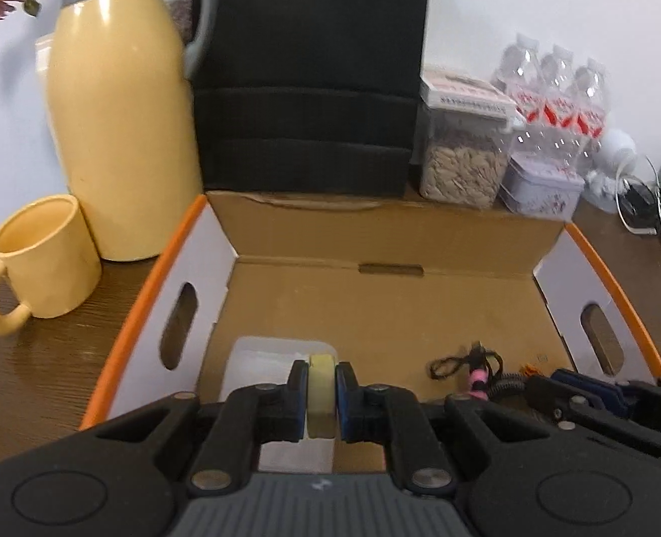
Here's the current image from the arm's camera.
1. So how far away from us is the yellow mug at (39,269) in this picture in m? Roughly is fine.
It's 0.24 meters away.
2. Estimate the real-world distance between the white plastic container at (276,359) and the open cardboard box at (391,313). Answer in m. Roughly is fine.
About 0.12 meters.
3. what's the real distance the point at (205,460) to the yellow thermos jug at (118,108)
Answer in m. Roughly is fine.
Estimated: 0.29 meters.
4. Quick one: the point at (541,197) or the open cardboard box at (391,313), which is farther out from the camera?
The farther one is the point at (541,197).
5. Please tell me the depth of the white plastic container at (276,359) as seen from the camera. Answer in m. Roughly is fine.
It's 0.20 meters away.
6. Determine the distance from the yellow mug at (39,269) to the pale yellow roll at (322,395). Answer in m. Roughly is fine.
That's roughly 0.27 meters.
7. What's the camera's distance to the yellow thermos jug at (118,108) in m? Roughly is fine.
0.25 meters from the camera.
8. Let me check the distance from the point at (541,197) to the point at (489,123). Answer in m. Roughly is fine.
The distance is about 0.13 meters.
